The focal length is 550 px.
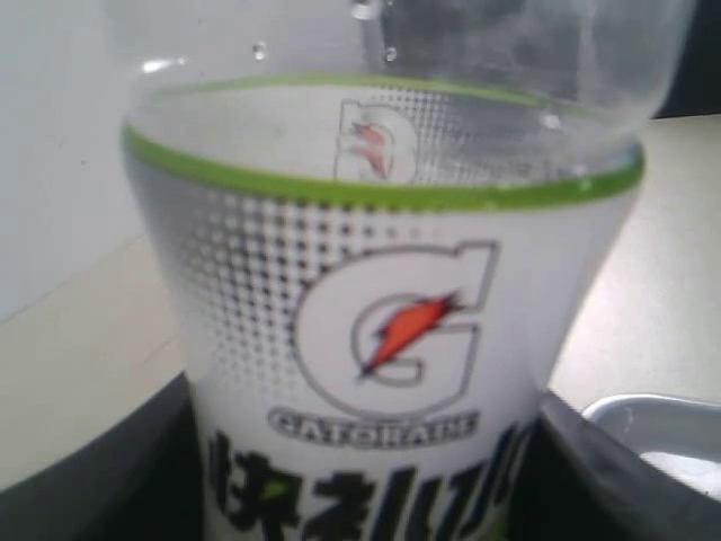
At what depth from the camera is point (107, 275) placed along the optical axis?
1.471 ft

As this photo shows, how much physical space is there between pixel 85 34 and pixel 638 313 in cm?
42.9

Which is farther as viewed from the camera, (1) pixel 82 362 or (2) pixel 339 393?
(1) pixel 82 362

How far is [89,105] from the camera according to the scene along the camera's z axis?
442 millimetres

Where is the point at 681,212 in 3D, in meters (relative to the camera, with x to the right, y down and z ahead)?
(0.239, -0.025, 0.415)

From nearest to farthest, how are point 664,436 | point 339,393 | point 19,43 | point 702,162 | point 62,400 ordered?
1. point 339,393
2. point 664,436
3. point 62,400
4. point 19,43
5. point 702,162

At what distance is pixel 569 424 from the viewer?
0.079m

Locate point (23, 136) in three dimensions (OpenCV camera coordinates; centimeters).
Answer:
(-23.2, -7.5, 38.8)

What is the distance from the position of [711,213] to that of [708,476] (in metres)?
0.270

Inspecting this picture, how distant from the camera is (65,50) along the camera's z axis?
1.356ft

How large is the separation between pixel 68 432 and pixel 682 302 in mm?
318

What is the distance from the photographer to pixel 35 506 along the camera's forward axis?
58 millimetres

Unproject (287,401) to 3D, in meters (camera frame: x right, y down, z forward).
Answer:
(-0.009, 0.019, 0.067)

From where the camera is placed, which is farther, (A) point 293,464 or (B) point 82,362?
(B) point 82,362

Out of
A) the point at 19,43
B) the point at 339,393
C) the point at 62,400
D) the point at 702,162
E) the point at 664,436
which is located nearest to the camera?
the point at 339,393

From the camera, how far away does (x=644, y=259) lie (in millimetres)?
354

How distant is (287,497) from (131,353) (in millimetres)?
288

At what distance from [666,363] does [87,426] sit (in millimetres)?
272

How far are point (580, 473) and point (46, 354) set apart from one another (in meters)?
0.348

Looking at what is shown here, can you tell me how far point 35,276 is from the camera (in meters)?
0.410

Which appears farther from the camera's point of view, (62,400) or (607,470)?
(62,400)

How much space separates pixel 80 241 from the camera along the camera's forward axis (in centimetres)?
44.8

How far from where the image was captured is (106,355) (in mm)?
329
